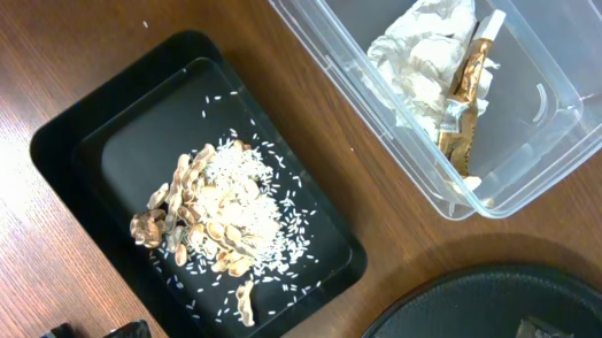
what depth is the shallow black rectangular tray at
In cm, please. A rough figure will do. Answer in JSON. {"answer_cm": 36}
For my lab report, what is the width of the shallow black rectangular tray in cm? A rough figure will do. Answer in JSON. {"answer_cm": 19}
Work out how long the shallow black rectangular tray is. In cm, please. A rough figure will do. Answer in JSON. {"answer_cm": 28}
